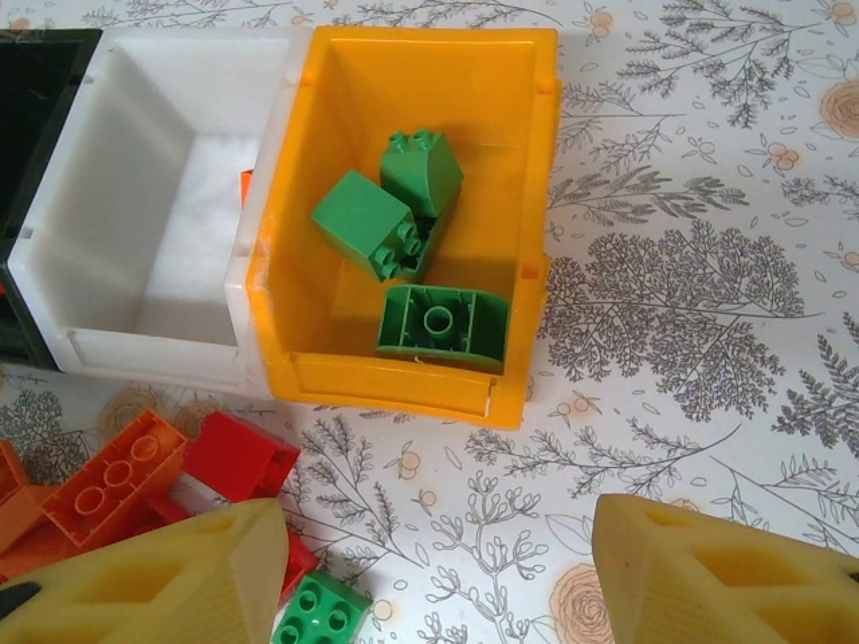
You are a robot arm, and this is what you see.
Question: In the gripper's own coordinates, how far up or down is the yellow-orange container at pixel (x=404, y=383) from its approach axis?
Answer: down by 2.1 inches

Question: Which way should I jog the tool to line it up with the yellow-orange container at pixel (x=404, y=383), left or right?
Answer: left

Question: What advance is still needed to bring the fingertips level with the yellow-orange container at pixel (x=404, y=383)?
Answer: approximately 5.2 inches

